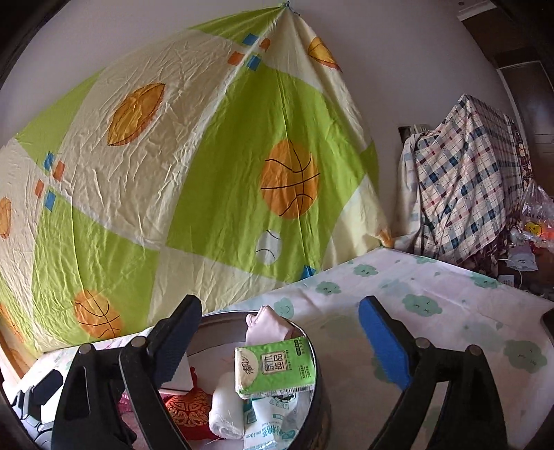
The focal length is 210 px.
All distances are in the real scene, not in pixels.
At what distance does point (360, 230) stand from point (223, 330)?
0.359 m

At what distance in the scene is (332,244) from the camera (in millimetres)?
478

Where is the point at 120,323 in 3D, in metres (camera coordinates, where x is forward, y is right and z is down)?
(0.373, -0.379, 0.203)

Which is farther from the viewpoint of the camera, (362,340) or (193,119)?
(193,119)

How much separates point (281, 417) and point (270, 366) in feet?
0.159

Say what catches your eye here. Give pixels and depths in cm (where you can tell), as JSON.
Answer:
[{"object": "checked fabric", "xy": [467, 180]}, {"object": "white gauze roll", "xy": [227, 405], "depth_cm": 14.8}, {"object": "plastic-wrapped packet", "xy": [270, 422]}, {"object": "green tissue pack", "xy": [274, 367], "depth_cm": 15.8}]

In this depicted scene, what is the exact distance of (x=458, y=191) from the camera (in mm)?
406

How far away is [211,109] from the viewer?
1.161 feet

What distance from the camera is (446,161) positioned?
0.414 metres

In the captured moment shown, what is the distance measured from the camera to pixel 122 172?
0.321 m

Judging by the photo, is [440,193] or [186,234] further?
[440,193]

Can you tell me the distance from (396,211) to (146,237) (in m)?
0.602

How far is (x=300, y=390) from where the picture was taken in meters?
0.150

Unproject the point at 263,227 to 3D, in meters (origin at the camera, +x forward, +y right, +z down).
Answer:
(0.437, -0.032, -0.022)

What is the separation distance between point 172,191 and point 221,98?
0.214 m

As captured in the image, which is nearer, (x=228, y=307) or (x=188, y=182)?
(x=188, y=182)

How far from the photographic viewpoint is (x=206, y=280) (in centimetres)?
43.1

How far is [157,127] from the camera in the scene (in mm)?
328
